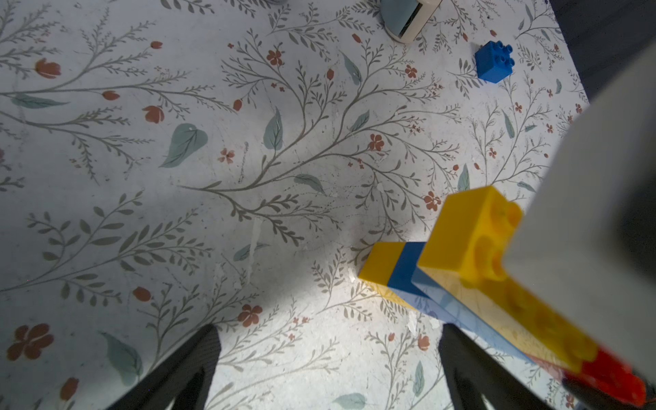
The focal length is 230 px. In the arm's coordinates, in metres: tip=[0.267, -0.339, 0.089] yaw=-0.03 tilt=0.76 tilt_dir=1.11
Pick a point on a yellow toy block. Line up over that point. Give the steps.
Yellow toy block: pixel (479, 219)
Spot straight below the gripper: (289, 303)
Error right in the picture ≈ 0.035 m
Error up in the picture ≈ 0.040 m
Picture right, in the arm's axes = (cos(yaw), sin(yaw)) = (cos(-0.03), sin(-0.03)) = (1.000, -0.030)
Picture up, in the arm's axes = (-sin(yaw), cos(yaw)) = (0.030, 1.000)
Move = error right * picture right + error up * picture up = 0.035 * (1.000, -0.030) + 0.040 * (0.030, 1.000) = (0.036, 0.039) m
Goal = tip + move = (0.267, -0.339) + (0.036, 0.039) = (0.303, -0.300) m
Distance to move = sqrt(0.036^2 + 0.039^2) = 0.053 m
Already lined up (within 0.02 m)? 0.053 >= 0.02, so no
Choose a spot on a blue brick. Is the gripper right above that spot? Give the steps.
Blue brick: pixel (495, 63)
Spot straight below the gripper: (289, 303)
Error right in the picture ≈ 0.219 m
Error up in the picture ≈ 0.229 m
Picture right, in the arm's axes = (cos(yaw), sin(yaw)) = (cos(-0.03), sin(-0.03)) = (1.000, -0.030)
Picture up, in the arm's axes = (-sin(yaw), cos(yaw)) = (0.030, 1.000)
Move = error right * picture right + error up * picture up = 0.219 * (1.000, -0.030) + 0.229 * (0.030, 1.000) = (0.226, 0.222) m
Goal = tip + move = (0.267, -0.339) + (0.226, 0.222) = (0.493, -0.117) m
Distance to move = sqrt(0.226^2 + 0.222^2) = 0.317 m
Lined up (within 0.02 m)? 0.317 >= 0.02, so no
